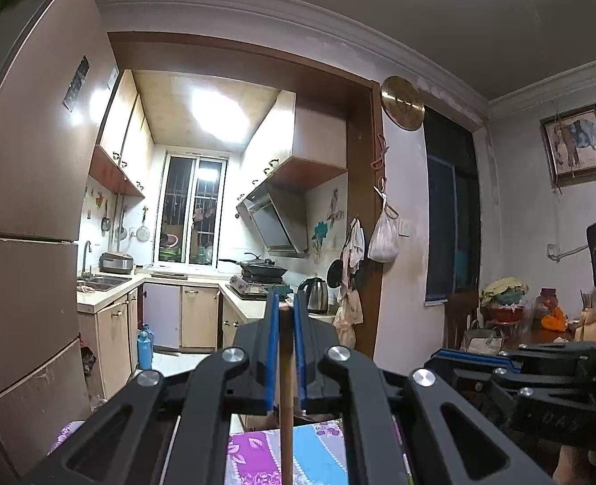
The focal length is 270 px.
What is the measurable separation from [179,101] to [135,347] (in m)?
2.142

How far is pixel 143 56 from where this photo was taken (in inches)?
39.57

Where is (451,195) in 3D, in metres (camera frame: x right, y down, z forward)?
(1.085, -0.323, 1.697)

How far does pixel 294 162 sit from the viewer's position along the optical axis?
60.95 inches

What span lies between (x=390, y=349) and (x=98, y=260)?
8.775 feet

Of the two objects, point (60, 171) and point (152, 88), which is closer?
point (60, 171)

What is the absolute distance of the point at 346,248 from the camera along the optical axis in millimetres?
1397

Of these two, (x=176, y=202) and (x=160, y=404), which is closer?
(x=160, y=404)

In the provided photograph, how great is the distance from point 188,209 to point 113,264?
1166mm

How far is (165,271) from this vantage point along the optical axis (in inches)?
108.79

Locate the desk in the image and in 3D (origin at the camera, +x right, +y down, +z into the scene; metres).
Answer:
(321, 466), at (0.050, 0.425, 0.388)

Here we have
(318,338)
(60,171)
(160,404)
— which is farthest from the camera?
(60,171)

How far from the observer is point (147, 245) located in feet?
9.216

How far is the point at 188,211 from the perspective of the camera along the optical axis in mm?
3125

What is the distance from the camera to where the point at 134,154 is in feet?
6.515

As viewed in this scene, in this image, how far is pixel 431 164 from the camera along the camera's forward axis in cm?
160.7

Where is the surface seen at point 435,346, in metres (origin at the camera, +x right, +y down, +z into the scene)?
(0.865, 0.654, 1.478)

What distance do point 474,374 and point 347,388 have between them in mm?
99
